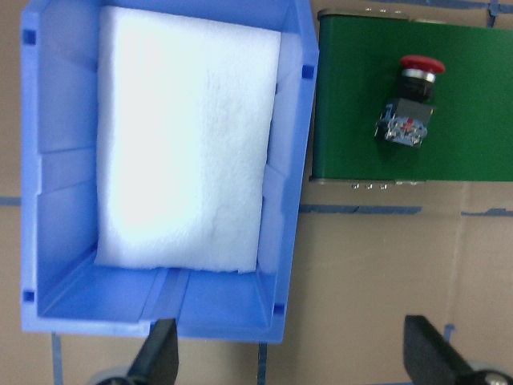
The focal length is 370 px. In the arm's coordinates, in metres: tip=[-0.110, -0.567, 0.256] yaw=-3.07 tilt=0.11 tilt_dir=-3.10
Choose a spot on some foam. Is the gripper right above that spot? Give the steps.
Foam: pixel (187, 83)
Spot straight below the gripper: (247, 224)
Error right in the image ~ -0.055 m
Error up in the image ~ 0.141 m
Image right, in the arm's axes = (cos(yaw), sin(yaw)) = (cos(-3.07), sin(-3.07)) = (-0.997, -0.072)
Image up, in the arm's axes = (-sin(yaw), cos(yaw)) = (0.072, -0.997)
Move = error right * image right + error up * image up = -0.055 * (-0.997, -0.072) + 0.141 * (0.072, -0.997) = (0.065, -0.137) m
Goal = tip + move = (-0.110, -0.567) + (0.065, -0.137) = (-0.045, -0.704) m
Distance to move = sqrt(0.065**2 + (-0.137)**2) = 0.152 m
Lined up (within 0.02 m)? 0.152 >= 0.02, so no
